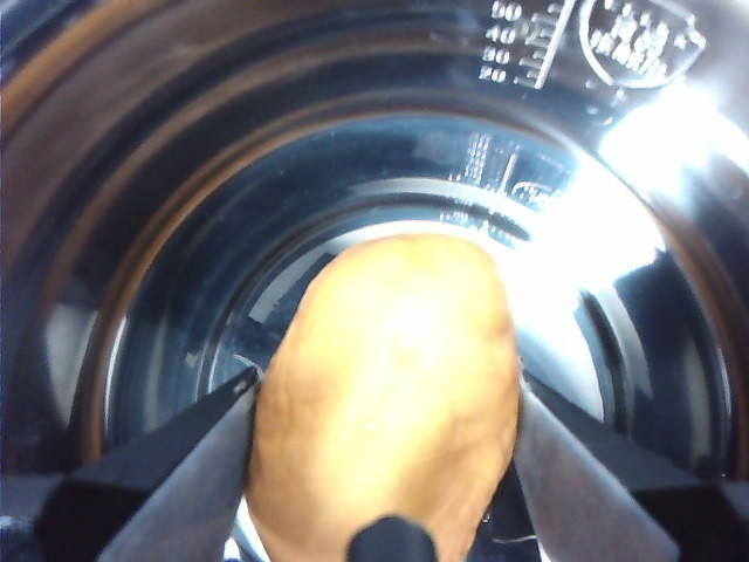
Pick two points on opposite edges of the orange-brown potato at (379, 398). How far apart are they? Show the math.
True size ≈ 5.6 cm
Opposite edges: (256, 398), (520, 398)
Size in the image = 520 − 256 = 264 px
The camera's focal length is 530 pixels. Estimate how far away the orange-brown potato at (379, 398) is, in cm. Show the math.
Depth = focal length × true size / size in the image = 530 × 5.6 / 264 = 11.2 cm
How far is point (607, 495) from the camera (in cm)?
8.3
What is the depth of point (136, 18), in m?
0.111
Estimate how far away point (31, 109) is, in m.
0.111
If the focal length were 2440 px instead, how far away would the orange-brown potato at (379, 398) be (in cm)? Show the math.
Depth = focal length × true size / size in the image = 2440 × 5.6 / 264 = 51.8 cm
